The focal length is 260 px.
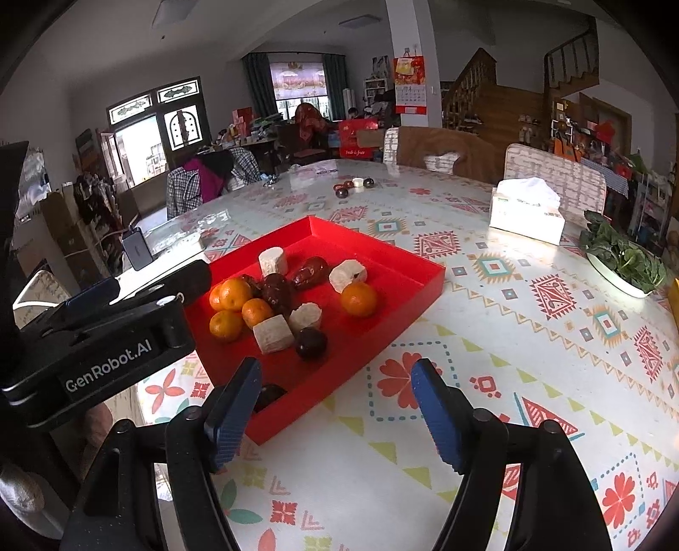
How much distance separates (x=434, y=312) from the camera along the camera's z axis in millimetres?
251

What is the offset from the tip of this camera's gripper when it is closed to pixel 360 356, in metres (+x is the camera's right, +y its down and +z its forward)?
(0.018, 0.013, 0.070)

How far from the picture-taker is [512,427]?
0.204ft

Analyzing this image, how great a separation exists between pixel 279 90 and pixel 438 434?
21.449 feet

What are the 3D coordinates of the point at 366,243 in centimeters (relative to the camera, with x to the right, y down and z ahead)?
(3.9, -6.2, 32.0)

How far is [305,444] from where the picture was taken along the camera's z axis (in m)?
0.163

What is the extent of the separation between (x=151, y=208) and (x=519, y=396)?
513.6 centimetres

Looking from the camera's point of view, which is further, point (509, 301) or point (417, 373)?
point (509, 301)

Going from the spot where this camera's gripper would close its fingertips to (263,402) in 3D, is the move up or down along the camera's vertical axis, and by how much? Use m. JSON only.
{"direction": "down", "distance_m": 0.041}

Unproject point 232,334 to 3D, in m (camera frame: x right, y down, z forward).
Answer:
(-0.098, 0.040, 0.233)

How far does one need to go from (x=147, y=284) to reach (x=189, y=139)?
5134 mm

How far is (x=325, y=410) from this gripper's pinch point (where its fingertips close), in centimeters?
7.8

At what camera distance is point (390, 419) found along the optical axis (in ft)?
0.563

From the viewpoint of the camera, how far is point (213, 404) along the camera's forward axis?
0.247 ft

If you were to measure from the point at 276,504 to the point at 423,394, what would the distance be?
129 mm

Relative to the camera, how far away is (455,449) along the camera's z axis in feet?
0.204

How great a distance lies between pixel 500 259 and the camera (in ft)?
1.017

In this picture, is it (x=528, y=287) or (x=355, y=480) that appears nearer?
(x=355, y=480)

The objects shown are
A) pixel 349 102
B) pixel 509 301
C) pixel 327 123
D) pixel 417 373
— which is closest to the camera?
pixel 417 373

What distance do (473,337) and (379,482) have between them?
0.154 m

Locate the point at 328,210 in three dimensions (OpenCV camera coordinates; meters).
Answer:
(-0.013, -0.162, 0.496)

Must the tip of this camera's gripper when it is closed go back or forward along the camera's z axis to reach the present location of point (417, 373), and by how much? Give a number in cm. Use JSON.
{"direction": "back", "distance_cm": 2.8}

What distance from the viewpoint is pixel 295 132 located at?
10.319 feet

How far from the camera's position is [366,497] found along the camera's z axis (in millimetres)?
128

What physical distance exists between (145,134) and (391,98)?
14.091 ft

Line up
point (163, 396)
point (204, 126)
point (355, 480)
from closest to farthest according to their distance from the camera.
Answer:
1. point (355, 480)
2. point (163, 396)
3. point (204, 126)
